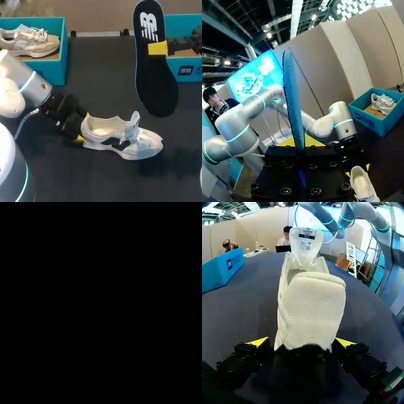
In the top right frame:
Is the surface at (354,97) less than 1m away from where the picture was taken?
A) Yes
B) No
B
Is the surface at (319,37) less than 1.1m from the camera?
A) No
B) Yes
A
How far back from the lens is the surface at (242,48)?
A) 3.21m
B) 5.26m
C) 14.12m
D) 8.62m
B
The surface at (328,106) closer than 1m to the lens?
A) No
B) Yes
A
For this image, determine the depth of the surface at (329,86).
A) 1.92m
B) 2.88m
A
